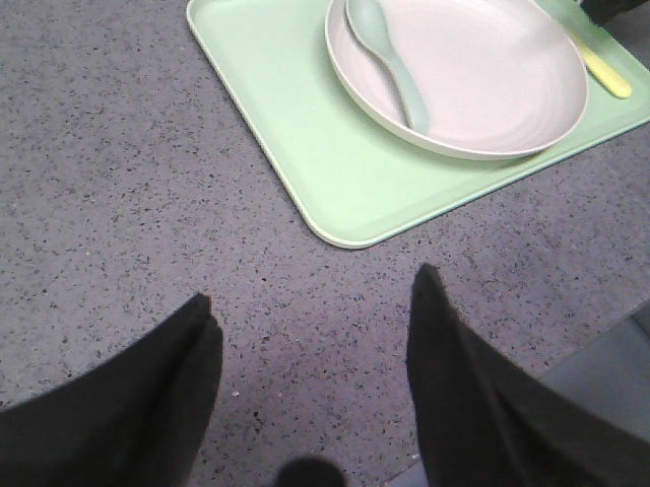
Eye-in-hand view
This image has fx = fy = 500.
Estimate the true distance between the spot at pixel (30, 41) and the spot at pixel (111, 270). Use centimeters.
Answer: 20.9
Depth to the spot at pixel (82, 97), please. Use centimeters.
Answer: 36.1
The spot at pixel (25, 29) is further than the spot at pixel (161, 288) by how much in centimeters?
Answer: 8.7
